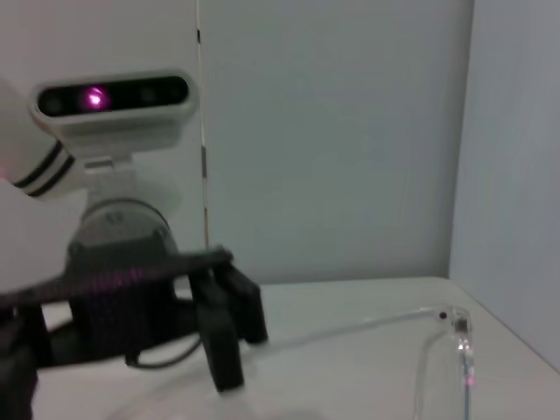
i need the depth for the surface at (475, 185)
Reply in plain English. The surface at (475, 185) sits 73.9 cm from the camera.
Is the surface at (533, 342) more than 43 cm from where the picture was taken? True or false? true
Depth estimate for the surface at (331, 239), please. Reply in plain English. From the viewpoint of this photo, the surface at (331, 239) is 79.1 cm away.
